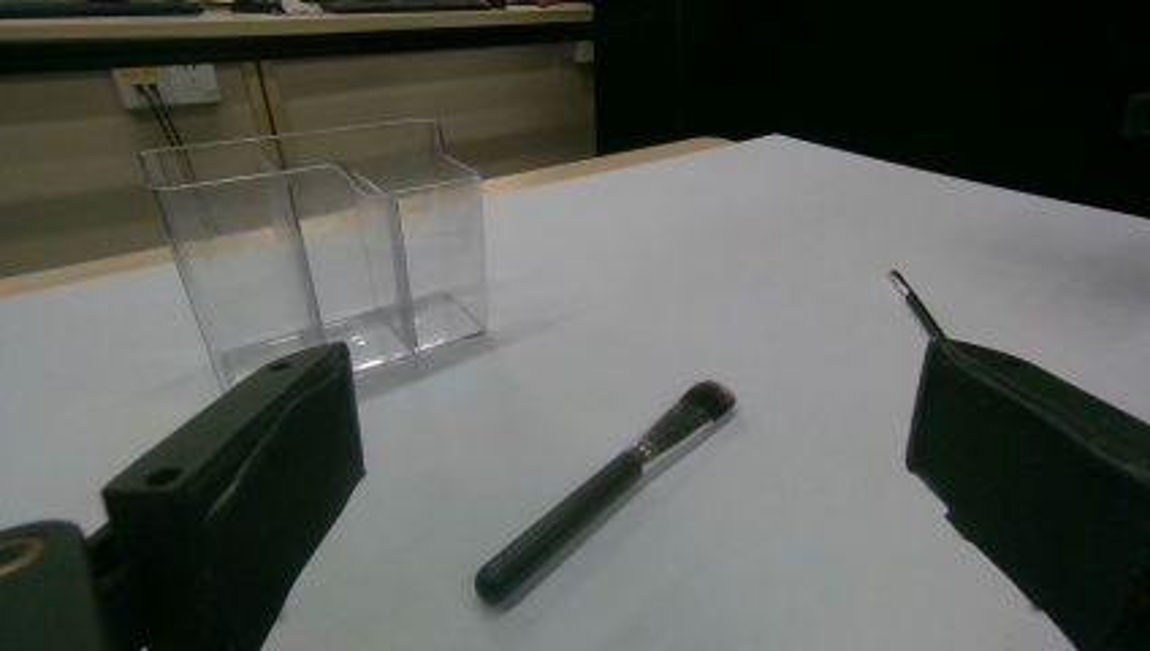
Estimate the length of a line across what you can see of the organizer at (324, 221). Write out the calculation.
Real size: about 12.5 cm
Opposite edges: (179, 270), (484, 234)
Size in pixels = sqrt((484 - 179)^2 + (270 - 234)^2) = 307 px
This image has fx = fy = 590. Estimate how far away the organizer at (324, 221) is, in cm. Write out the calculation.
Distance = focal length * real size / size in pixels = 590 * 12.5 / 307 = 24.0 cm
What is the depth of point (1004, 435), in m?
0.07
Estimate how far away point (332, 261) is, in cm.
24.3
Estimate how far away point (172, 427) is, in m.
0.24
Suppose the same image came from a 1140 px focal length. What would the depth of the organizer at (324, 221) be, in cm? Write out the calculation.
Distance = focal length * real size / size in pixels = 1140 * 12.5 / 307 = 46.4 cm
